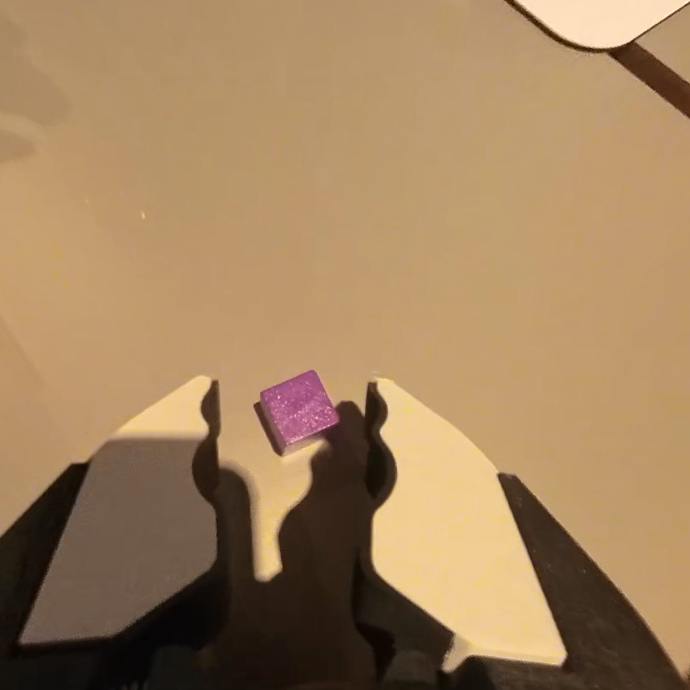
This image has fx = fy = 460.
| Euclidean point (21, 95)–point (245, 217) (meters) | 0.116 |
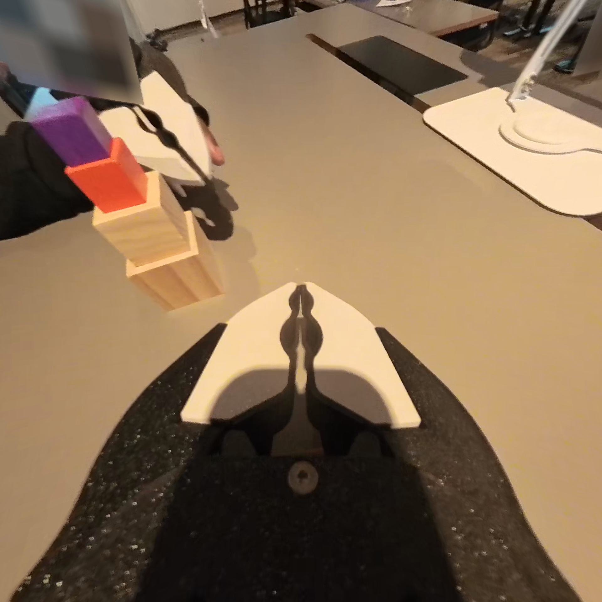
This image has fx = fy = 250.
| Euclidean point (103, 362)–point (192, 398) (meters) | 0.181 |
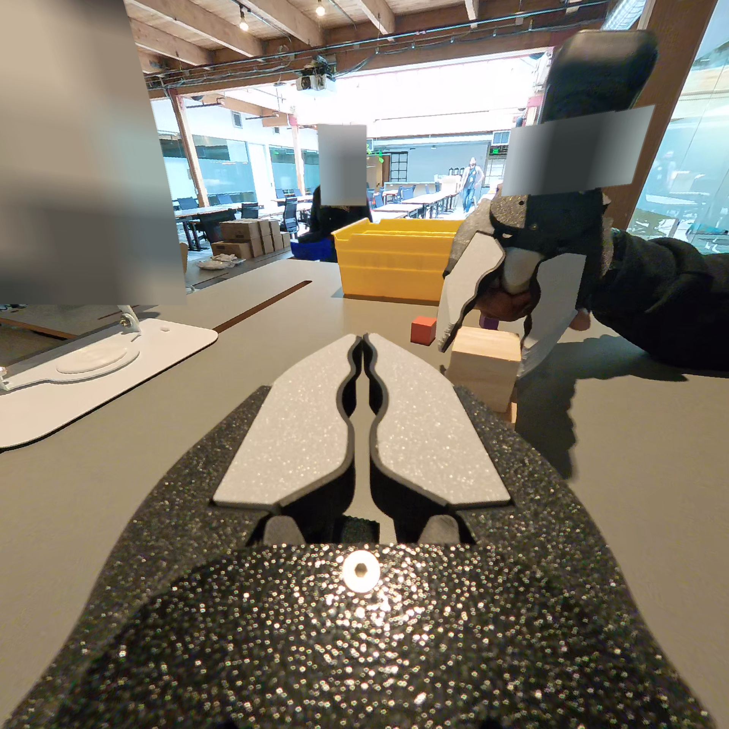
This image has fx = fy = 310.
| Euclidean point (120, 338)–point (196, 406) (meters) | 0.198 |
